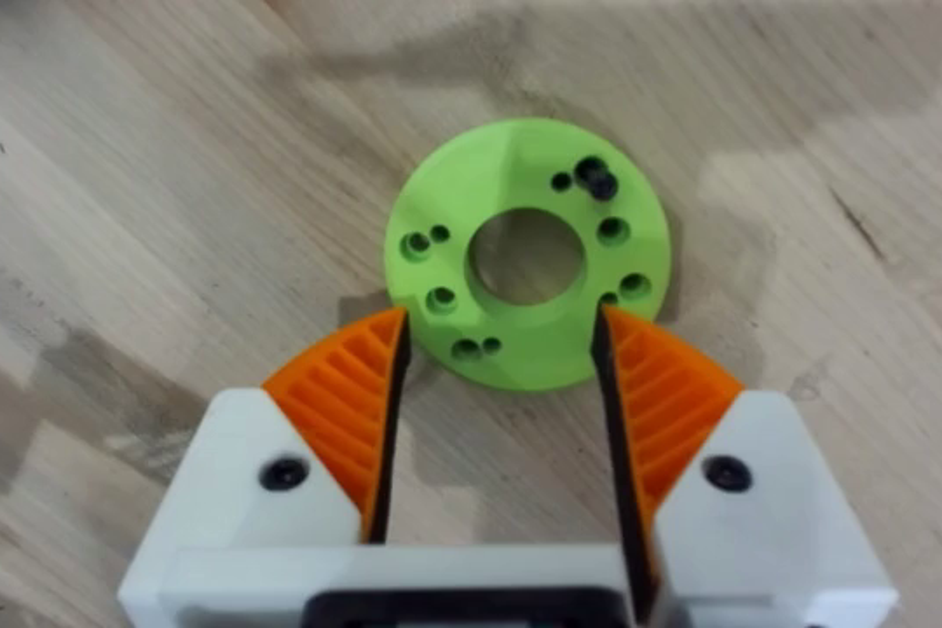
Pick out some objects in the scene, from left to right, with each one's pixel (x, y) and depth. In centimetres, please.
1. green plastic ring: [482, 173], 19.0 cm
2. black screw: [593, 175], 18.6 cm
3. black screw: [731, 475], 11.1 cm

